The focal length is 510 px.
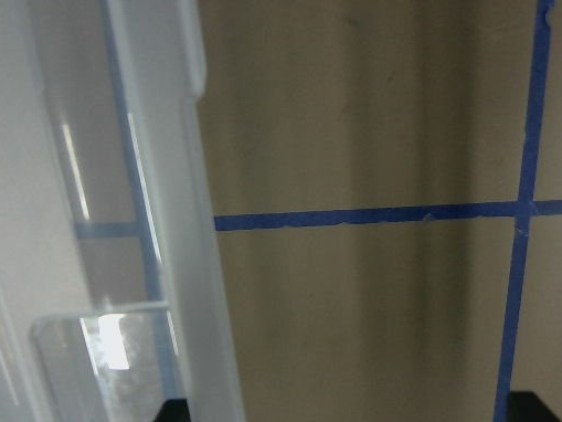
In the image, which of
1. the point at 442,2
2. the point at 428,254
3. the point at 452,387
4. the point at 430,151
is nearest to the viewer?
the point at 442,2

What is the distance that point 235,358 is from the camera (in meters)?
0.354

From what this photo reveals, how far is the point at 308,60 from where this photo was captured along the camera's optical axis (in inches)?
11.48

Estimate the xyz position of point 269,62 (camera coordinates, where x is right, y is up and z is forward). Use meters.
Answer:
(-0.006, 0.084, 0.292)

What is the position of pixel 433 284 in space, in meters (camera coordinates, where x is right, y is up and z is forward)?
(0.101, -0.049, 0.336)

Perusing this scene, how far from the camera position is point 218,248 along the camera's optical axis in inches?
12.92

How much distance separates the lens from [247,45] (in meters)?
0.289

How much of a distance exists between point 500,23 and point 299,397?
0.902 feet

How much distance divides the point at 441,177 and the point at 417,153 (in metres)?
0.022

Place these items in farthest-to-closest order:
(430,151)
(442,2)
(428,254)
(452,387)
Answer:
1. (452,387)
2. (428,254)
3. (430,151)
4. (442,2)

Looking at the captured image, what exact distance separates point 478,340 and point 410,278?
71mm

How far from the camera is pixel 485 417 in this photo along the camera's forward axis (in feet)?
1.216

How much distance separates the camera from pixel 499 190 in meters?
0.315

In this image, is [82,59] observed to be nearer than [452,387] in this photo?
Yes

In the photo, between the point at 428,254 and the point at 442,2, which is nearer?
the point at 442,2

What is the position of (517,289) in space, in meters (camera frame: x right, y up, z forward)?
(0.159, -0.053, 0.337)

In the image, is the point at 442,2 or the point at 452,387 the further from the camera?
the point at 452,387

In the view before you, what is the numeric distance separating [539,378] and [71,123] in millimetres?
356

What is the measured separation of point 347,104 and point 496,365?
21.4cm

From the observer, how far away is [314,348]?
13.86 inches

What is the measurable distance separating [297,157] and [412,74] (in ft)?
0.269

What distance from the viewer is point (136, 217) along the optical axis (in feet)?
1.054

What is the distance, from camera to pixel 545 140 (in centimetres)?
30.5
